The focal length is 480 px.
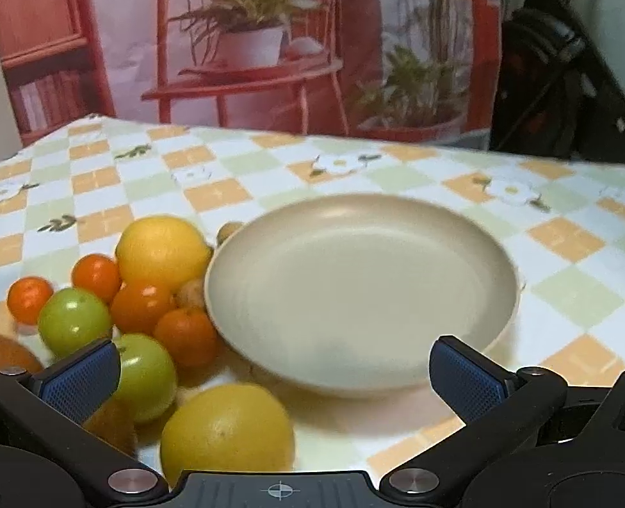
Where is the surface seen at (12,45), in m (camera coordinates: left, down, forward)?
(0.572, -0.397, 0.722)

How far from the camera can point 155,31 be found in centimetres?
84.0

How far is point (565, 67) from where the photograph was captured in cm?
107.3

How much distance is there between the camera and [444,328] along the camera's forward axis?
0.904 feet

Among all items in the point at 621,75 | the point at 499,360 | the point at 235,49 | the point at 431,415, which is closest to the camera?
the point at 431,415

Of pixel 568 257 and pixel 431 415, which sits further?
pixel 568 257

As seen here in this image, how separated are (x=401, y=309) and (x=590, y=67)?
1.117m

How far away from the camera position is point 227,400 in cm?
18.3

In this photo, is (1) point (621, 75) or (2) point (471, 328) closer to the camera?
(2) point (471, 328)

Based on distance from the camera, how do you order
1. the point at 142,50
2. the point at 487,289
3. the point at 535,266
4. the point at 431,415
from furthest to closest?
1. the point at 142,50
2. the point at 535,266
3. the point at 487,289
4. the point at 431,415

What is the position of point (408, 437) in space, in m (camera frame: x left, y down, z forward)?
(-0.048, 0.090, 0.219)

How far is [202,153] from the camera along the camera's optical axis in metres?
0.530

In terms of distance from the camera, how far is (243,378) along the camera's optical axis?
25.7 centimetres

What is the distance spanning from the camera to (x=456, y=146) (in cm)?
129.7

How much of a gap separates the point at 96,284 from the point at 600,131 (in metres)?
1.228

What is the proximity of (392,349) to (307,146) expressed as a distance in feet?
1.061

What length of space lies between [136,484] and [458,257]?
0.299m

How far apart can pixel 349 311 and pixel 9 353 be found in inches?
7.83

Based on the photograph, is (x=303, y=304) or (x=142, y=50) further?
(x=142, y=50)

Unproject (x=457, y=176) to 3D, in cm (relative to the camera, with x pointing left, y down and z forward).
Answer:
(-14.5, -7.6, 45.8)

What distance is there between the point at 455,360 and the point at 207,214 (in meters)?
0.324

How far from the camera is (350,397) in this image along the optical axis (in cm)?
24.4

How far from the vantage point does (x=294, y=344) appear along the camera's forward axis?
0.903ft
